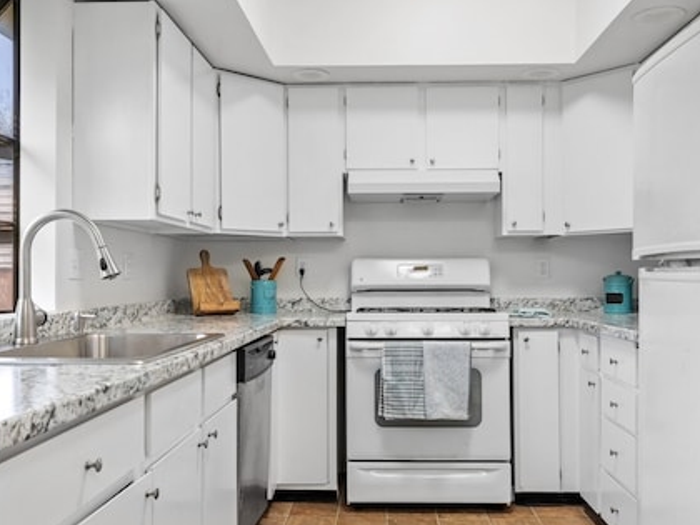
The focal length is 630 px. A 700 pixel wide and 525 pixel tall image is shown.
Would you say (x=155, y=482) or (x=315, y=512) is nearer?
(x=155, y=482)

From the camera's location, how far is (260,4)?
9.45ft

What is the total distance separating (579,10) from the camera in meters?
3.01

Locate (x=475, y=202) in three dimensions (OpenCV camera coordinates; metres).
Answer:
(0.72, -0.34, 3.62)

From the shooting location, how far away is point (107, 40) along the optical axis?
7.88ft

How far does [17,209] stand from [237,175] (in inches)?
46.9

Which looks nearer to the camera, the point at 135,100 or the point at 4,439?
the point at 4,439

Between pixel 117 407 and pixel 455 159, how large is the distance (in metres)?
2.48

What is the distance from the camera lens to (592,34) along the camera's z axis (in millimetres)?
2820

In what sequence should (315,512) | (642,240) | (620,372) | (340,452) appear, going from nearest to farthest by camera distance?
(642,240) → (620,372) → (315,512) → (340,452)

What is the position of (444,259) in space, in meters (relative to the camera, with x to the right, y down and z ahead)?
(0.53, -0.02, 3.55)

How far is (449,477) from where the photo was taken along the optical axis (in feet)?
9.60

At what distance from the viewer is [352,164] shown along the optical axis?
133 inches

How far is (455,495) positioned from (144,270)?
183cm

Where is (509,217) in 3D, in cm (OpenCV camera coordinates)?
(83, -23, 333)

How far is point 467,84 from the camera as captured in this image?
3359 mm

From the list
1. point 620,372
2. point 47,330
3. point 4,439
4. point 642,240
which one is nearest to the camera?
point 4,439

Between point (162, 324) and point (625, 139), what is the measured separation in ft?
7.59

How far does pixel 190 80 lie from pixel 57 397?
2065 millimetres

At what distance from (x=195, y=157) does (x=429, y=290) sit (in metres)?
1.41

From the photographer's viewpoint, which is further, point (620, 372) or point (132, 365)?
point (620, 372)

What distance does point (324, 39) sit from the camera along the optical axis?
10.3 ft

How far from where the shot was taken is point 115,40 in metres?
2.40
